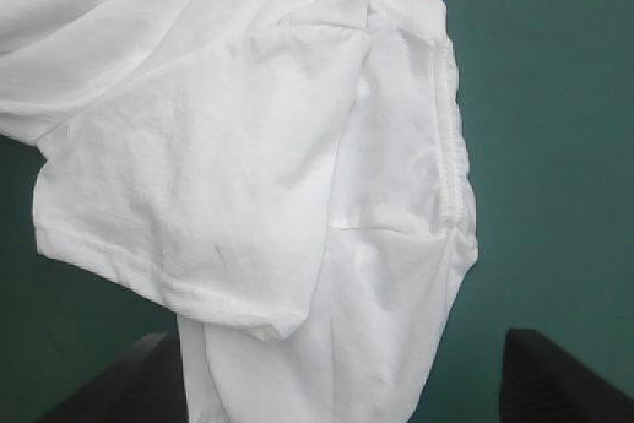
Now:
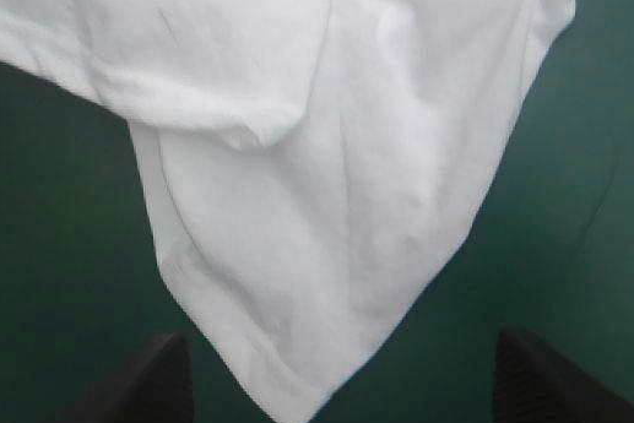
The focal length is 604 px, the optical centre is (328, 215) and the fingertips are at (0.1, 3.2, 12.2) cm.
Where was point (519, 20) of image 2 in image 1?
[443, 259]
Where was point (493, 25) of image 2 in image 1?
[427, 262]
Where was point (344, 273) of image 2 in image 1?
out of view
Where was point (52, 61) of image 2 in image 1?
[129, 273]
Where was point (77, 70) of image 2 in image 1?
[148, 280]
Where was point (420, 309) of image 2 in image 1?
out of view
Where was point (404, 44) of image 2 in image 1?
[371, 272]
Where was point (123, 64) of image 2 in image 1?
[185, 279]
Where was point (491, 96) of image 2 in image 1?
[428, 308]
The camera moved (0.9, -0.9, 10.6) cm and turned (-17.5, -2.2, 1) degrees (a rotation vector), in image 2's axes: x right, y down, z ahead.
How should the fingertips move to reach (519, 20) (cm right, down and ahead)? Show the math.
Match in image 1: (443, 259)
Lens distortion: small
Corrected for the turn = (443, 259) rotated by (17.5, 2.2, -1) degrees = (470, 69)
Parallax in x = 470 - 519 = -49 px
Pixels from centre = 470 - 328 = 142 px
Depth = (focal length * move right - pixels from centre * move ahead) / parallax = (604 * 0.9 - 142 * 10.6) / (-49) = (543.6 - 1505.2) / (-49) = -961.6 / (-49) = 19.6 cm
Right of the camera = (x - centre x) * depth / focal length = (519 - 328) * 19.6 / 604 = 6.2 cm
Down from the camera = (y - centre y) * depth / focal length = (20 - 215) * 19.6 / 604 = -6.3 cm
Offset = (right, down, depth) - fingertips = (6.2, -6.3, 19.6) - (0.1, 3.2, 12.2) = (6.1, -9.5, 7.4) cm
Would closing now pinch that exact spot? no
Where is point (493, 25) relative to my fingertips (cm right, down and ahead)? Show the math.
Match in image 1: (427, 262)
Lens distortion: small
Corrected for the turn = (427, 262) rotated by (17.5, 2.2, -1) degrees = (453, 73)
Parallax in y = 73 - 25 = 48 px
Pixels from centre = 73 - 215 = -142 px
Depth = (focal length * move down - pixels from centre * move ahead) / parallax = (604 * (-0.9) - (-142) * 10.6) / 48 = (-543.6 - (-1505.2)) / 48 = 961.6 / 48 = 20.0 cm
Right of the camera = (x - centre x) * depth / focal length = (493 - 328) * 20.0 / 604 = 5.5 cm
Down from the camera = (y - centre y) * depth / focal length = (25 - 215) * 20.0 / 604 = -6.3 cm
Offset = (right, down, depth) - fingertips = (5.5, -6.3, 20.0) - (0.1, 3.2, 12.2) = (5.4, -9.5, 7.8) cm
Would closing now pinch that exact spot? no
